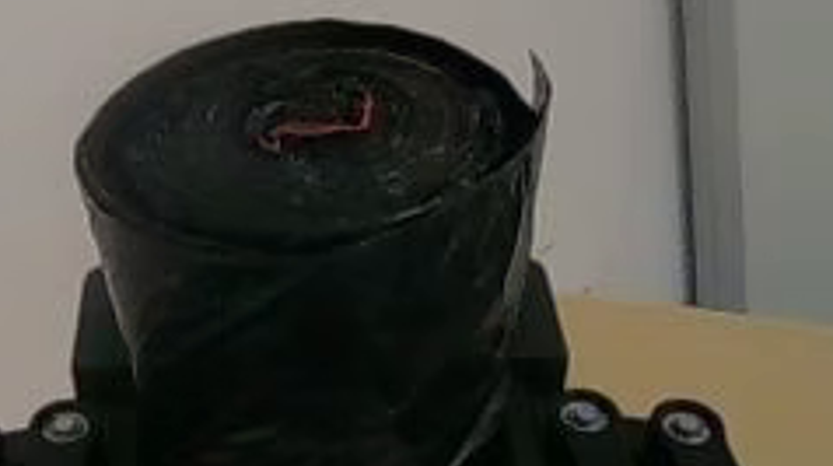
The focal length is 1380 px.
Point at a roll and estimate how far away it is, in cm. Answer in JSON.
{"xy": [306, 215], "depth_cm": 14.4}
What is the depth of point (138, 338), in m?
0.153
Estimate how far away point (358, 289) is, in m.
0.143
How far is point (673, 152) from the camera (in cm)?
87.7
